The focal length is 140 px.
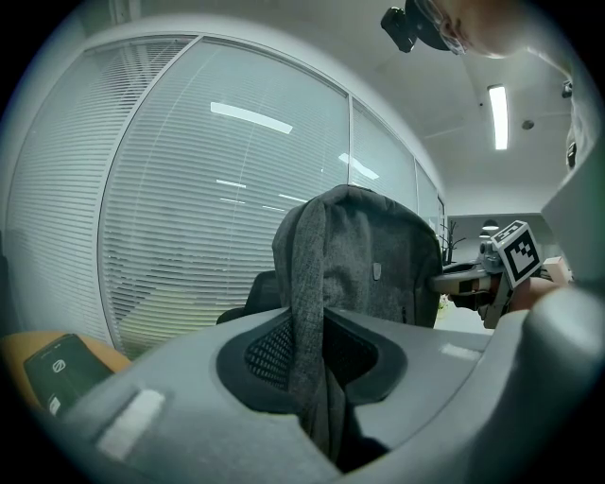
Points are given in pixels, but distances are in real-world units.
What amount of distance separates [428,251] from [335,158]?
691 millimetres

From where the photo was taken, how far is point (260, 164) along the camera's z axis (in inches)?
20.35

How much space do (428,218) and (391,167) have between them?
3.262ft

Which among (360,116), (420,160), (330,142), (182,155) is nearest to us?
(182,155)

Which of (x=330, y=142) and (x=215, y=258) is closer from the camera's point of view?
(x=215, y=258)

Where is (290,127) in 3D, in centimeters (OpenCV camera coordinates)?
(-5.9, -53.8, 56.8)

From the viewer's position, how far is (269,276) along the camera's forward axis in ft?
1.416

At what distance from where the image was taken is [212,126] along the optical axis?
40.9 cm

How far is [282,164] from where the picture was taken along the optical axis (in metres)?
0.560

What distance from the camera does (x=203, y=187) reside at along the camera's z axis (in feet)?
1.388

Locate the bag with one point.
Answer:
(369, 266)

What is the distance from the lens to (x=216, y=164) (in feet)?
1.434

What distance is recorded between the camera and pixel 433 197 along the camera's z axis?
1.549 meters

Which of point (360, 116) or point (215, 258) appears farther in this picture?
point (360, 116)

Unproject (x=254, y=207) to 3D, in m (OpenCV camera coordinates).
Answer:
(-0.183, -0.126, 0.516)

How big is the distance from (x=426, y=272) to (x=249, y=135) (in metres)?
0.699

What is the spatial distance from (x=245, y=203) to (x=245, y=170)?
13.1cm

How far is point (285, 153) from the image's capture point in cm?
56.3
